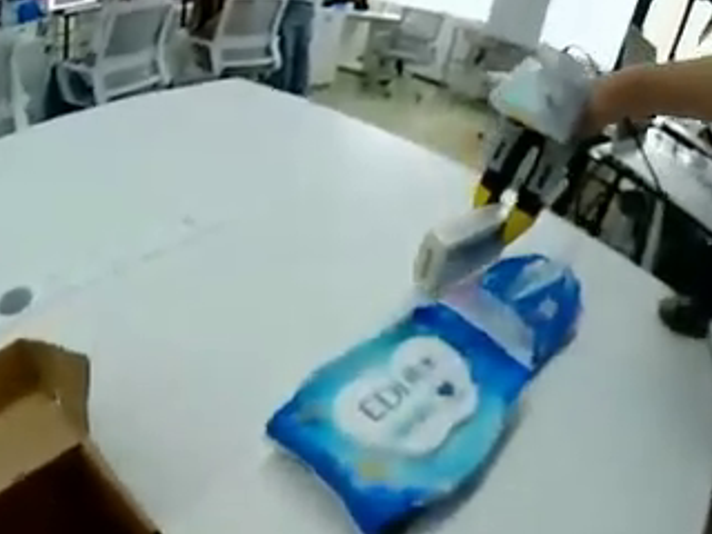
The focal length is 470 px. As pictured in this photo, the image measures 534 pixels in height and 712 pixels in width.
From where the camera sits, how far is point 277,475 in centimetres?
28.4

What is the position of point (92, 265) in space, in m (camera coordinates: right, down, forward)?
(-0.270, -0.011, 0.432)

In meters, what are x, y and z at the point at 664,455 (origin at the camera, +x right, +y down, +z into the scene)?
(0.288, 0.161, 0.343)

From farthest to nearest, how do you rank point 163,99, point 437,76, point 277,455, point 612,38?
1. point 437,76
2. point 612,38
3. point 163,99
4. point 277,455

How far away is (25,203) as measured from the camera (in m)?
0.522

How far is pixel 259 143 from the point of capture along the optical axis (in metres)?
0.744

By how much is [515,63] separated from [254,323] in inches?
175.85

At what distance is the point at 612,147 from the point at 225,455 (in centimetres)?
79.7

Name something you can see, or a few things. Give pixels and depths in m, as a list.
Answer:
- round grommet [14, 301]: 0.375 m
- carton [457, 245]: 0.428 m
- blue EDI wipes pack [401, 403]: 0.302 m
- white table [190, 236]: 0.494 m

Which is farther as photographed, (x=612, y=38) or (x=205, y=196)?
(x=612, y=38)

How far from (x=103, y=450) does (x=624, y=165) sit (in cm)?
84.4

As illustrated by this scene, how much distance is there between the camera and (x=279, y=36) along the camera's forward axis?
121.27 inches

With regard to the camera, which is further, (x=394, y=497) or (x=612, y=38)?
(x=612, y=38)

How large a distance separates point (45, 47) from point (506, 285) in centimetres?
288.3

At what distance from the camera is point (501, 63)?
161.64 inches

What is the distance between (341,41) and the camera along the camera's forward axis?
4.205m

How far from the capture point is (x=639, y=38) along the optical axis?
0.731m

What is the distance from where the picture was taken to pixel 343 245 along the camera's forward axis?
520 mm
